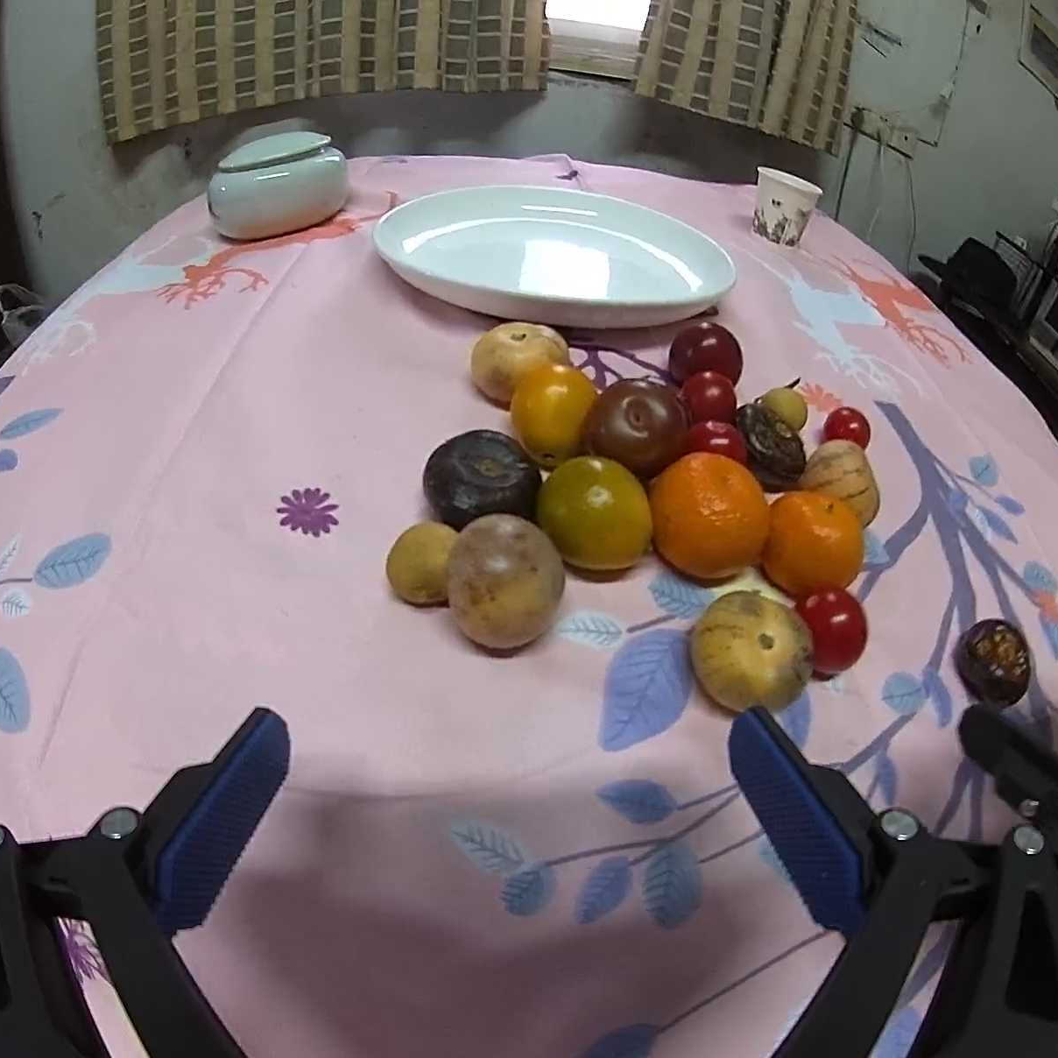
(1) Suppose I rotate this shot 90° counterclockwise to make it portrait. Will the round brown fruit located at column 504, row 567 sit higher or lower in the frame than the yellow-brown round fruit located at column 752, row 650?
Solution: lower
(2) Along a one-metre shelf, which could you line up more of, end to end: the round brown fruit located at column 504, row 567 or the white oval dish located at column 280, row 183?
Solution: the round brown fruit
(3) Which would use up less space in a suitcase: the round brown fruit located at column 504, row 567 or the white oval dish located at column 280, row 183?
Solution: the round brown fruit
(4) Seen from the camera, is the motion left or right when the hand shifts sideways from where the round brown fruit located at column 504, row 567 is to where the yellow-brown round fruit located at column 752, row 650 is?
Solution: right
